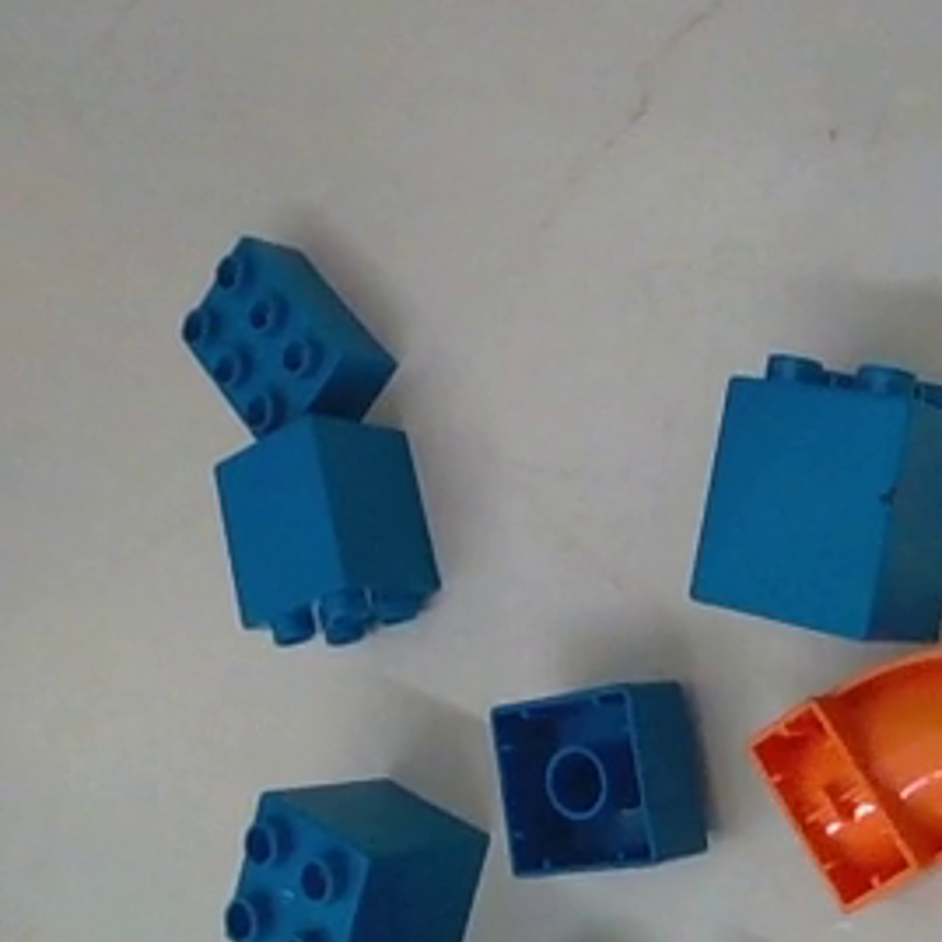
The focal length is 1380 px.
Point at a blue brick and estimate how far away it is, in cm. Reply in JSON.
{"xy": [355, 891], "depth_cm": 26.0}
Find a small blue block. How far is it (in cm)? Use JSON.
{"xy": [838, 481], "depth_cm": 21.5}
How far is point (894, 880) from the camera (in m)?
0.215
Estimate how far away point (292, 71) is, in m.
0.353
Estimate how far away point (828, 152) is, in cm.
25.6
